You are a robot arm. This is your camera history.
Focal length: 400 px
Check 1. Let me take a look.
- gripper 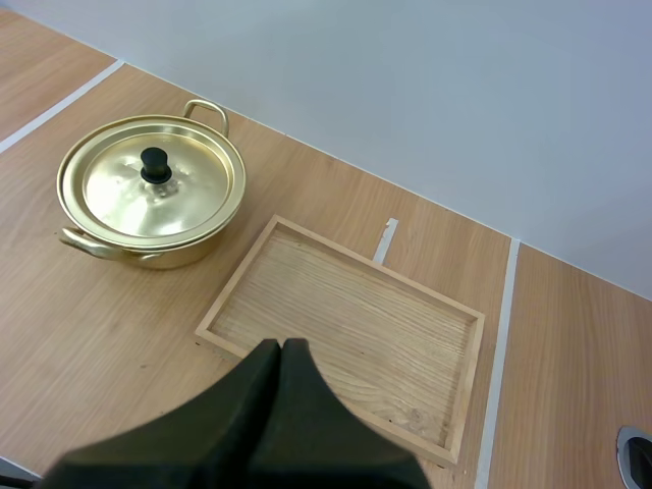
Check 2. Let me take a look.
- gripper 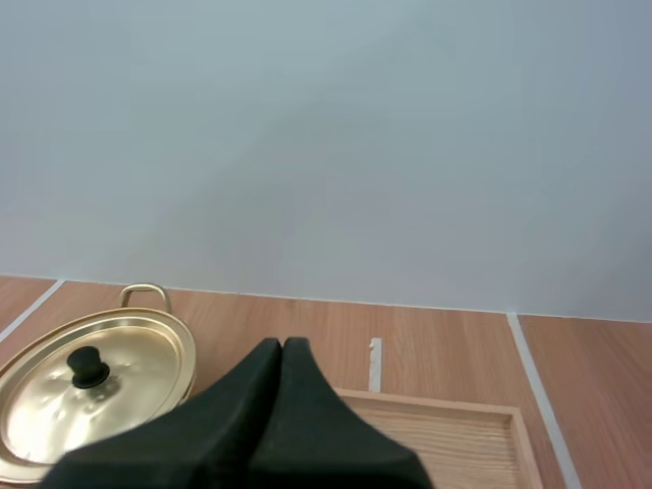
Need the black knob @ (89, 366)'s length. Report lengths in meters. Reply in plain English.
Looks like 0.033 m.
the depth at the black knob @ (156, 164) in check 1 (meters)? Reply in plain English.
I'd say 0.355 m.
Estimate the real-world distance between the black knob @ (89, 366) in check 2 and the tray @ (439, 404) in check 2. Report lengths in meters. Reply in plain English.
Approximately 0.297 m.
